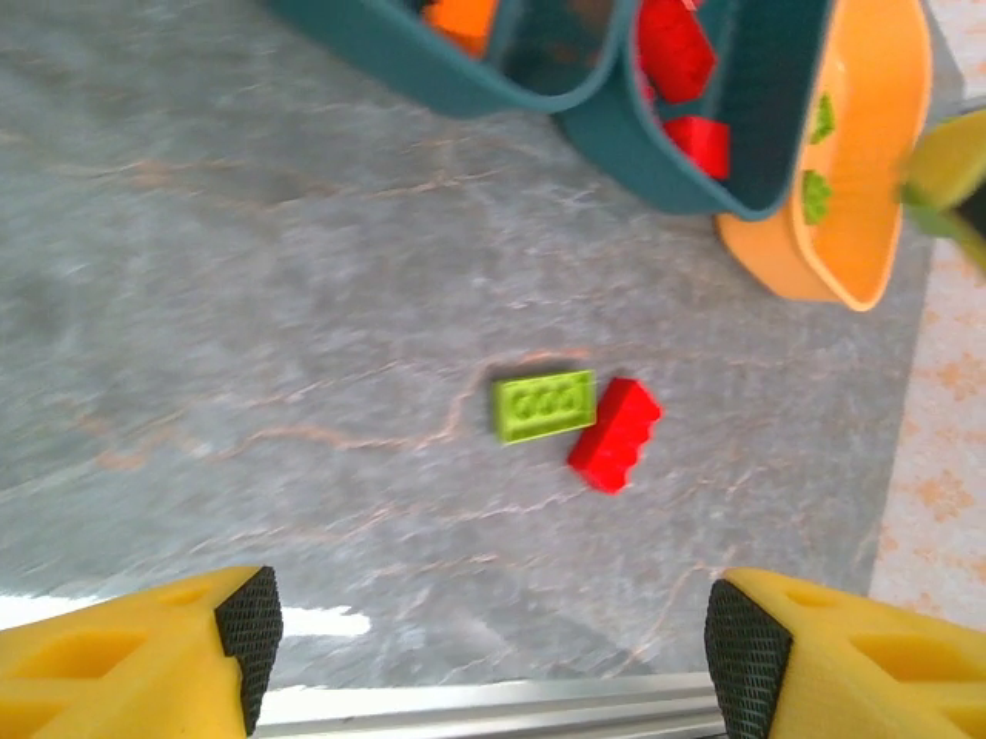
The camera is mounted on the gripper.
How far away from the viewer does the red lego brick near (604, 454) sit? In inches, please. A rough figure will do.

14in

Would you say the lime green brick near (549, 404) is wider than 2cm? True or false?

True

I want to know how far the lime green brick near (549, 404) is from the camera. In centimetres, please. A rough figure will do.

33cm

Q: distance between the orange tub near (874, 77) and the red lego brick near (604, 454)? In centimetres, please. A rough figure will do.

42cm

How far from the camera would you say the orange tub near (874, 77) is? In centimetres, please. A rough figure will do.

50cm

